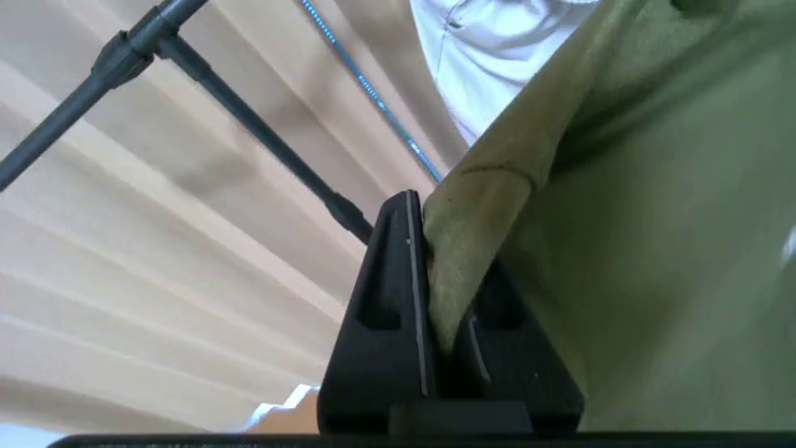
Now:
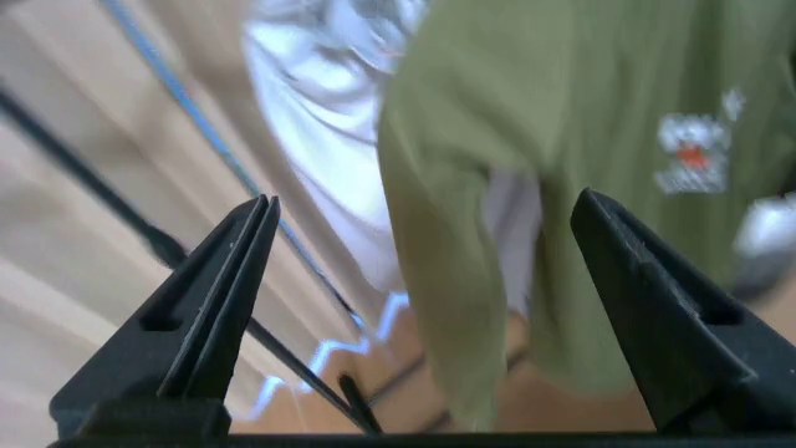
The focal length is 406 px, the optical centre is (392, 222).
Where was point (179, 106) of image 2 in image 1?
[344, 66]
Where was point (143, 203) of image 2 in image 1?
[316, 163]
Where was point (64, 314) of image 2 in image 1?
[259, 259]
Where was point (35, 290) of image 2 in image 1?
[239, 239]
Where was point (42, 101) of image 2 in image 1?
[237, 76]
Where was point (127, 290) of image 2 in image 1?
[305, 241]
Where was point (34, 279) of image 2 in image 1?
[238, 230]
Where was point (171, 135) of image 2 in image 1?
[338, 97]
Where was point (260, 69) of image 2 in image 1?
[422, 18]
